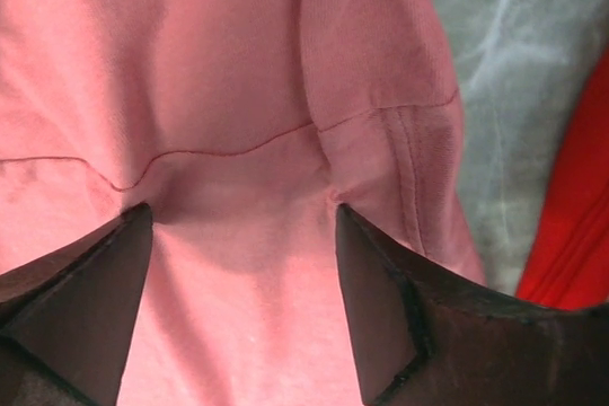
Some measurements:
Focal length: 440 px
If you guide a person sharing the camera's view toward the red cloth at pixel column 567, row 268 by clock directions, with 12 straight ahead, is it closer to 9 o'clock or 3 o'clock?
3 o'clock

Is the pixel column number of the red cloth at pixel column 567, row 268 higher than that of the image's centre column?
yes

